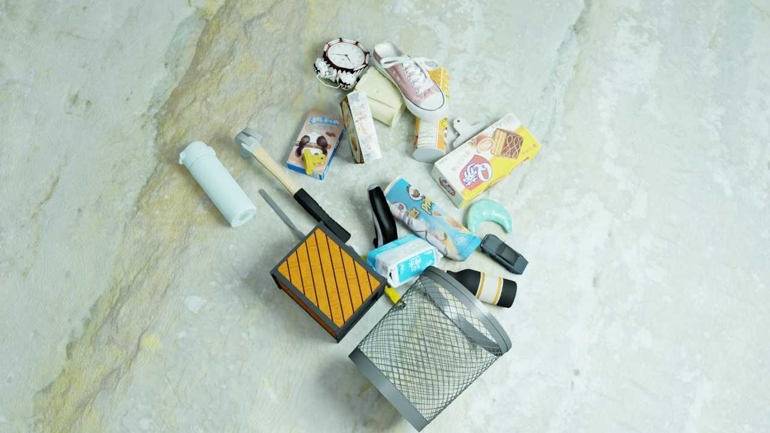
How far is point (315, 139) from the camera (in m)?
1.238
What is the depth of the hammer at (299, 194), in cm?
118.6
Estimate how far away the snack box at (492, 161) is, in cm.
124.8
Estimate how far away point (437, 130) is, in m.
1.235
